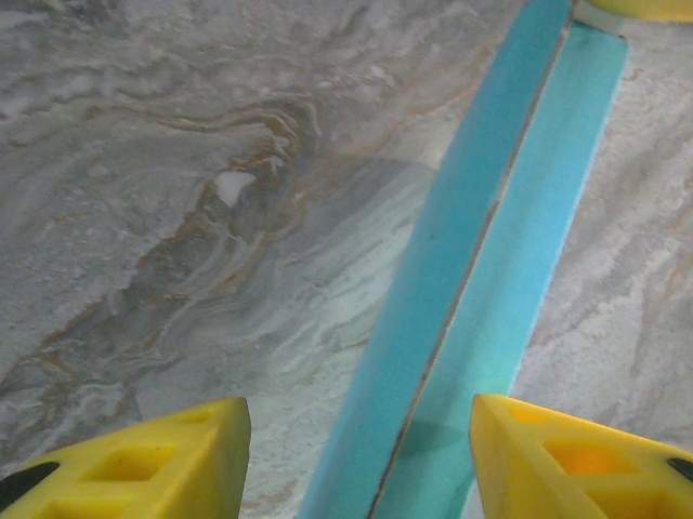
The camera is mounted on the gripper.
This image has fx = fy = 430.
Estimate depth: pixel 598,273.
23.3 cm
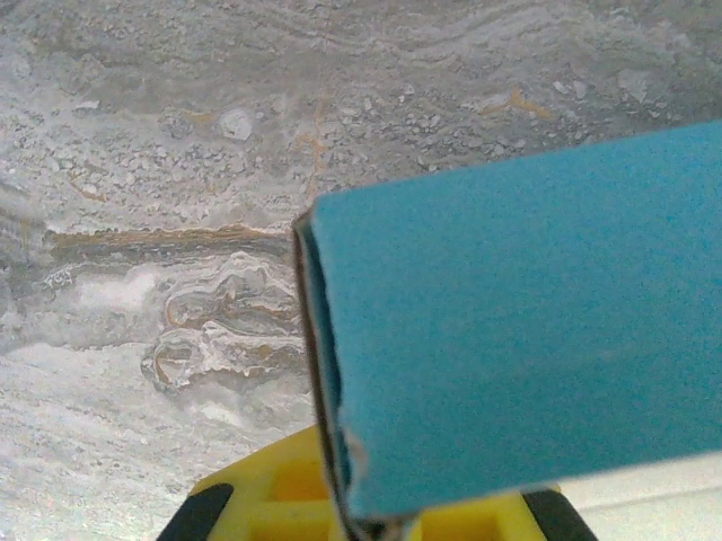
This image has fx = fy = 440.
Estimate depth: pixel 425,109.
14.1 cm
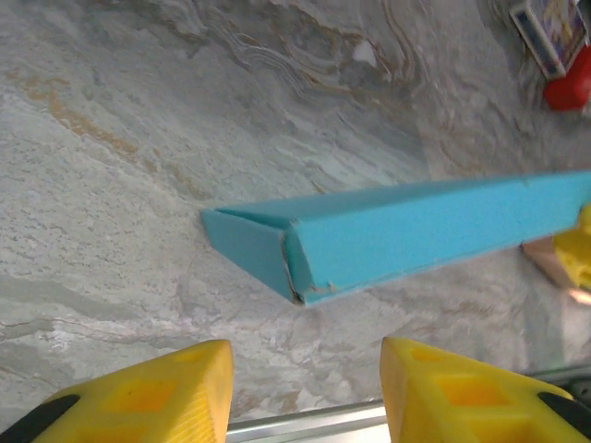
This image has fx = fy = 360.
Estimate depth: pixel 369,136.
29.2 cm
